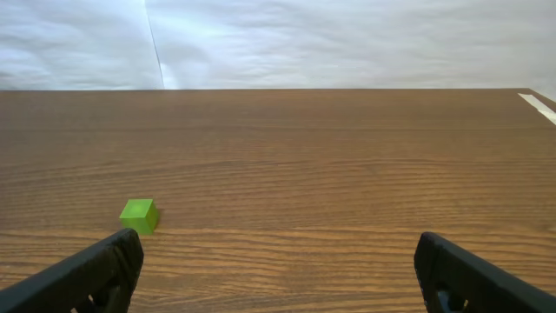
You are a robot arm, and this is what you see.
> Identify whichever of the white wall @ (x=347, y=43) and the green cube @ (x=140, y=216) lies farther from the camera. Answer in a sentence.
Measured from the camera, the farther of the white wall @ (x=347, y=43) and the green cube @ (x=140, y=216) is the white wall.
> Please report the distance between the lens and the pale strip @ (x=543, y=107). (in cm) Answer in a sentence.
The camera sees the pale strip @ (x=543, y=107) at a depth of 54.1cm.
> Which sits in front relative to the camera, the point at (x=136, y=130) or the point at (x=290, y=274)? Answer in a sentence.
Checking the point at (x=136, y=130) against the point at (x=290, y=274), the one with less depth is the point at (x=290, y=274).
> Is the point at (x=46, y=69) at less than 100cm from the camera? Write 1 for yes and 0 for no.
1
